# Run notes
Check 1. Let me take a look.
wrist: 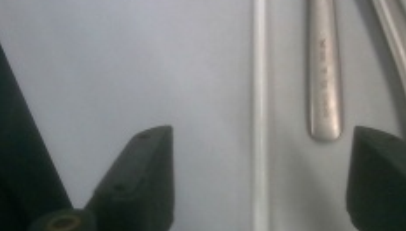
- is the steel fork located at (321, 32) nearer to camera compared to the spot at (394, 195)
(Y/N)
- N
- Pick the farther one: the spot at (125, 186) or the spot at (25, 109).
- the spot at (25, 109)
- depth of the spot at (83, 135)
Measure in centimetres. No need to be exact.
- 16 centimeters
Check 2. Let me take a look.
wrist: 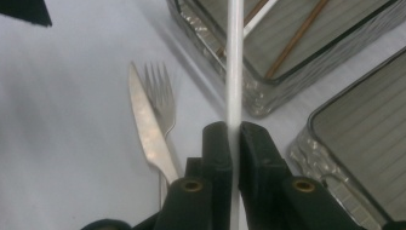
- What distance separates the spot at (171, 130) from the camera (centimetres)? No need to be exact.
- 24 centimeters
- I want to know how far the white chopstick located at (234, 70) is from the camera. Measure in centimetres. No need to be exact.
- 8 centimeters
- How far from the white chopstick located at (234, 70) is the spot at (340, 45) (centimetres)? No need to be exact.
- 13 centimeters
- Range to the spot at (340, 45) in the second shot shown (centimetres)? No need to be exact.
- 18 centimeters
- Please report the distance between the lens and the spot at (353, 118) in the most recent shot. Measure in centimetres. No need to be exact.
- 22 centimeters
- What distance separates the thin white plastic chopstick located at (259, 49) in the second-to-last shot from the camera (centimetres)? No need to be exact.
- 15 centimeters
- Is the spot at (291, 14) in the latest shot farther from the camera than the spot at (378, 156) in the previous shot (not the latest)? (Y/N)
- Y
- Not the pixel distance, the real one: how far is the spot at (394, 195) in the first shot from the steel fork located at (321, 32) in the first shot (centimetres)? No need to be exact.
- 9 centimeters
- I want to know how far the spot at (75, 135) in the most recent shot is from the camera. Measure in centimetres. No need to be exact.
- 24 centimeters
